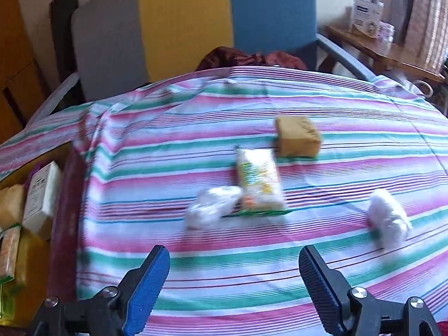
Q1. how big is the small plastic wrap at x=213, y=203 lengthwise
Answer in m.
A1. around 0.066m

Q2. Estimate the small plastic wrap at x=213, y=203's real width, not how big it looks in the image. Answer in m.
A2. around 0.034m

Q3. distance camera the small plastic wrap at x=213, y=203
Answer in m.
A3. around 0.215m

